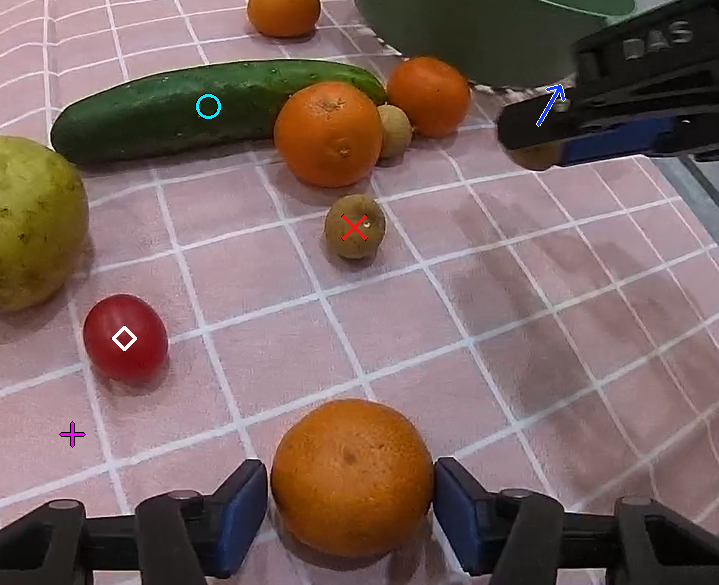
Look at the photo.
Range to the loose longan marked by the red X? 0.211 m
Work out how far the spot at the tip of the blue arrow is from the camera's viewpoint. 0.351 m
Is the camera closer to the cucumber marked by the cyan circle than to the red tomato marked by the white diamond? No
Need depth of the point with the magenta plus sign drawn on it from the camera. 0.163 m
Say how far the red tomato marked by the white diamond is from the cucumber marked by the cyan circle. 0.114 m
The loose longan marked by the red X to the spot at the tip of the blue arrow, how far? 0.236 m
